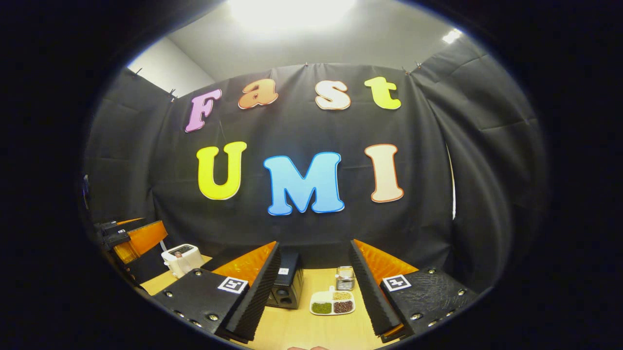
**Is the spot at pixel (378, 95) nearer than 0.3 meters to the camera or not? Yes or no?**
no

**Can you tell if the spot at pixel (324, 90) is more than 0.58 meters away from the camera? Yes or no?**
yes

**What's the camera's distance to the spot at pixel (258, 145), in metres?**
0.738

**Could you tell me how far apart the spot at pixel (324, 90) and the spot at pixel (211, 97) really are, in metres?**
0.765

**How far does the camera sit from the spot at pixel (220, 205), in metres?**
0.711

